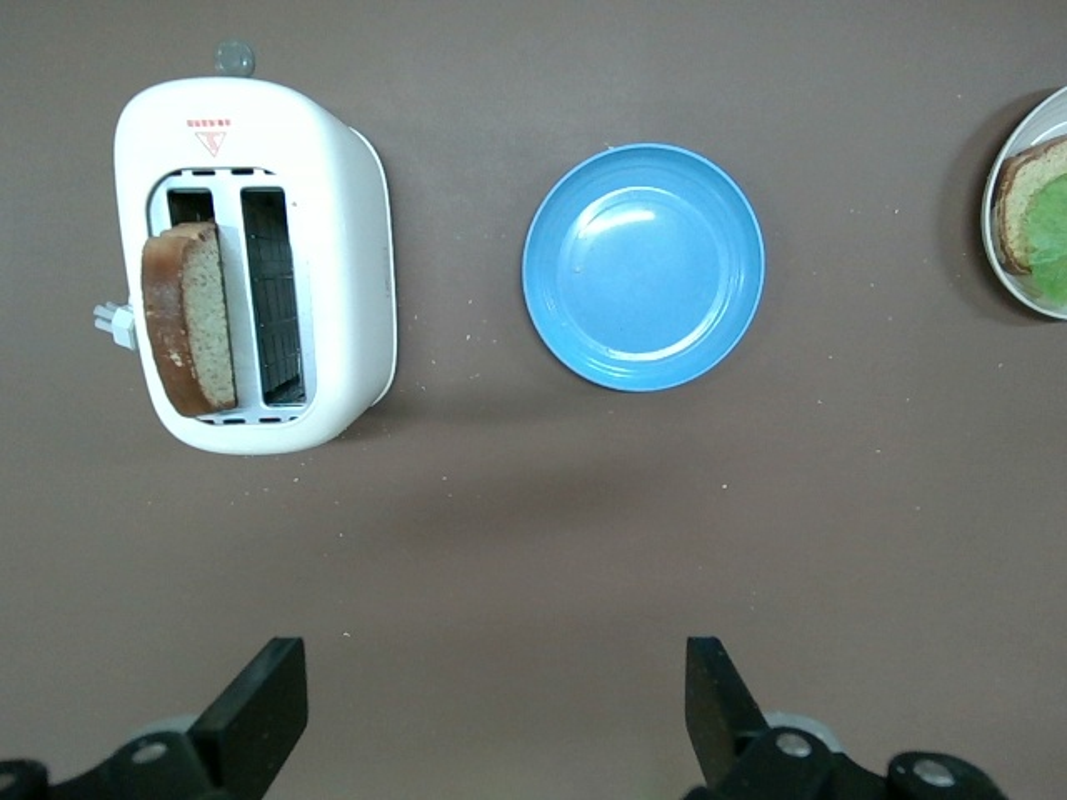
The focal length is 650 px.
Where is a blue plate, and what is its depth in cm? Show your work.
Position in the image: (642, 259)
Opposite edges: (644, 144), (644, 390)
Size in pixels = 390 - 144 = 246 px
Physical size: about 19.8 cm
Distance from the camera = focal length * physical size / size in pixels = 650 * 19.8 / 246 = 52.3 cm
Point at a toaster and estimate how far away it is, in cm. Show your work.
Position in the image: (242, 154)
Opposite edges: (246, 79), (246, 454)
Size in pixels = 454 - 79 = 375 px
Physical size: about 21.8 cm
Distance from the camera = focal length * physical size / size in pixels = 650 * 21.8 / 375 = 37.8 cm
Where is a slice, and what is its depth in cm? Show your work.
Position in the image: (184, 290)
Opposite edges: (175, 228), (197, 415)
Size in pixels = sqrt((197 - 175)^2 + (415 - 228)^2) = 188 px
Physical size: about 10.0 cm
Distance from the camera = focal length * physical size / size in pixels = 650 * 10.0 / 188 = 34.6 cm
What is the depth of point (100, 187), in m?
0.51
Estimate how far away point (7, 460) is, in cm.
55.3
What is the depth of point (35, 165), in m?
0.51
